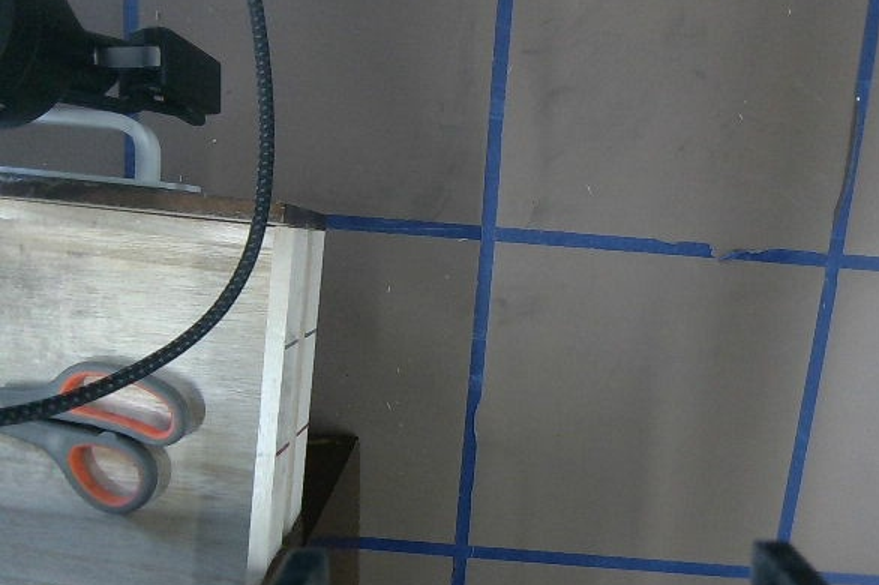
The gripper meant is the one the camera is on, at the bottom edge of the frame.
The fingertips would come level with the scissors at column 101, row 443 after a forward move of 19.9 cm.
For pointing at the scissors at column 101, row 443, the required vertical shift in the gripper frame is down.
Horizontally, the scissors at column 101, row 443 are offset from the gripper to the left.
